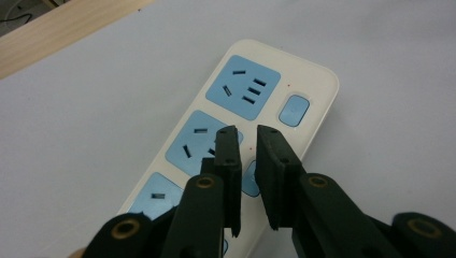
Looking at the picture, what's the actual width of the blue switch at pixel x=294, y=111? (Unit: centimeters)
1.0 centimeters
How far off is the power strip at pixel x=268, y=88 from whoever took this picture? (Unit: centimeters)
13.3 centimeters
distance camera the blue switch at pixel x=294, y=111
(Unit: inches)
5.0 inches
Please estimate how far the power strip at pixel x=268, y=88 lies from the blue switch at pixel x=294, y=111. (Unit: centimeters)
2.0 centimeters
